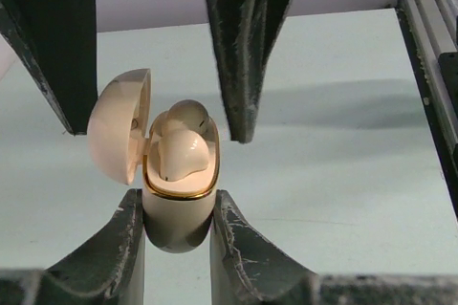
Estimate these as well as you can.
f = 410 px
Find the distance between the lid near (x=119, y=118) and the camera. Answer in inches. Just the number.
4.5
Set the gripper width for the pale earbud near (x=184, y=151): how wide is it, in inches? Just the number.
0.6
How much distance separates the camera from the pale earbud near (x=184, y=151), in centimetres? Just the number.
11.7
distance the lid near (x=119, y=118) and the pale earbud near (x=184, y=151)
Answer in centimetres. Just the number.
2.0
